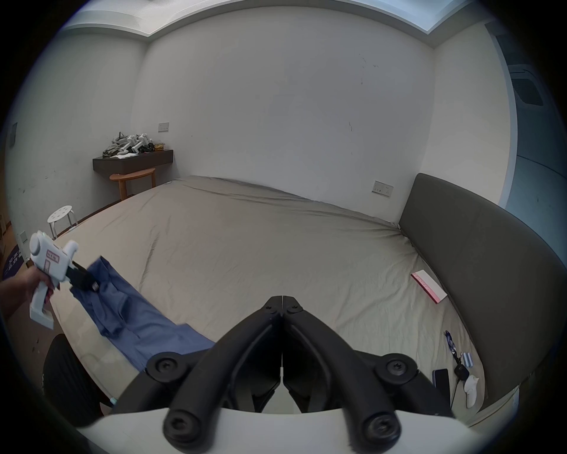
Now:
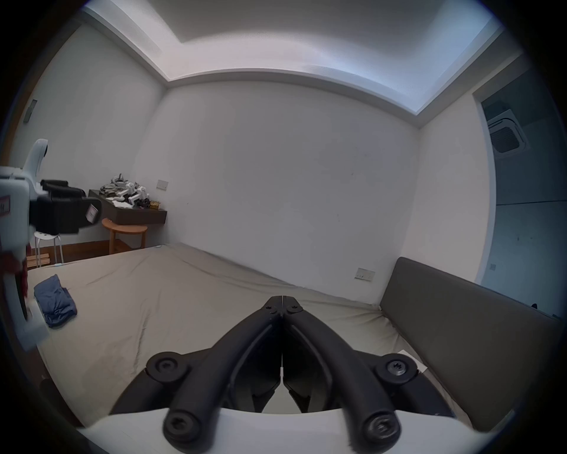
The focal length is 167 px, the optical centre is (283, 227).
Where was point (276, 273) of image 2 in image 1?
[289, 189]
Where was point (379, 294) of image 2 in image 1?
[398, 212]
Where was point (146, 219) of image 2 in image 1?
[153, 162]
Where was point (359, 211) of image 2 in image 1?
[372, 120]
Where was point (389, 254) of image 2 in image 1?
[407, 169]
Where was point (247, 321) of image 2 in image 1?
on the gripper
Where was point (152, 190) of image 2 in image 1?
[154, 135]
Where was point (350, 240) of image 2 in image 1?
[364, 151]
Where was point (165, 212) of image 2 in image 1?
[171, 151]
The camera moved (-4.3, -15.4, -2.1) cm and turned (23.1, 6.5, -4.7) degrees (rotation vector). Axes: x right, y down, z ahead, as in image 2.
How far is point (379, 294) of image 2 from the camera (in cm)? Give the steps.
Match in image 1: (398, 212)
Lens distortion: too large to triangulate
Estimated depth: about 130.5 cm
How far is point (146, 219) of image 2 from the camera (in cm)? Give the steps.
Match in image 1: (153, 162)
Lens distortion: too large to triangulate
Estimated depth: about 121.8 cm
